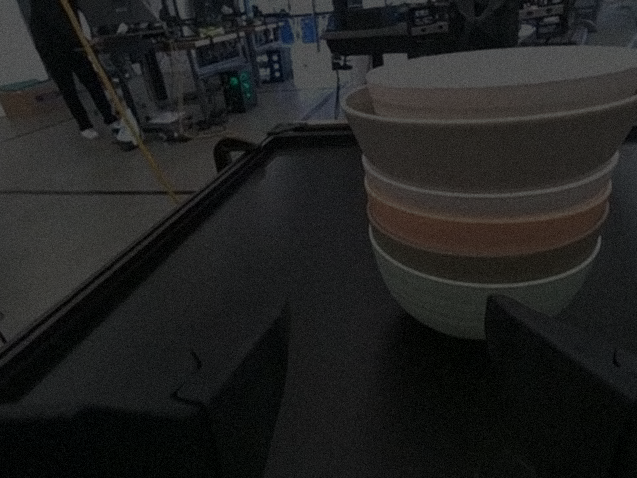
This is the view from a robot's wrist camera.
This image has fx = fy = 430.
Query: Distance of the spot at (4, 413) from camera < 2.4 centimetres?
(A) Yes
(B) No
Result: (B) No
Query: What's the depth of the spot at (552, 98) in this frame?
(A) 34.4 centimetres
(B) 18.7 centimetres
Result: (B) 18.7 centimetres
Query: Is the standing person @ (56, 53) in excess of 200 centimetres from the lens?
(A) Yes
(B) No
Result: (A) Yes
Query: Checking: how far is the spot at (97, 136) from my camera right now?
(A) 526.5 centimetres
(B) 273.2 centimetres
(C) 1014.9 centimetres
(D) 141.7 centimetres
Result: (A) 526.5 centimetres
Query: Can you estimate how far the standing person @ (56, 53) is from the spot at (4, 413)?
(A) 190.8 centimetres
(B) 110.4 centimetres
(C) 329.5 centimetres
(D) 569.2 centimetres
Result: (D) 569.2 centimetres
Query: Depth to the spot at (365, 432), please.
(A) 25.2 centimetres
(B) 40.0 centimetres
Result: (A) 25.2 centimetres
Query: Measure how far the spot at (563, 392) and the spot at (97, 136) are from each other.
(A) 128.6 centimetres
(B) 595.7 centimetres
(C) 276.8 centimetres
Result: (B) 595.7 centimetres
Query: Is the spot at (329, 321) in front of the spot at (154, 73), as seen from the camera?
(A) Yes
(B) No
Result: (A) Yes
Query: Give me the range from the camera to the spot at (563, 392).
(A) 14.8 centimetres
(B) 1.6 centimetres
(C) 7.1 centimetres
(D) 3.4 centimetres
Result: (C) 7.1 centimetres
